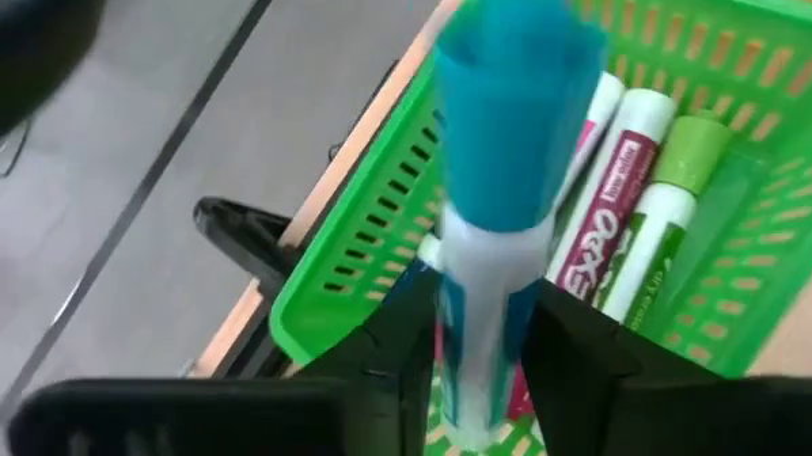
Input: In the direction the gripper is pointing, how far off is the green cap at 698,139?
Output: 1.7 in along the approach axis.
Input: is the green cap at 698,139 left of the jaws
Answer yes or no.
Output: no
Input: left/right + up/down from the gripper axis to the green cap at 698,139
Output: It's 2.9 in to the right and 1.2 in up.
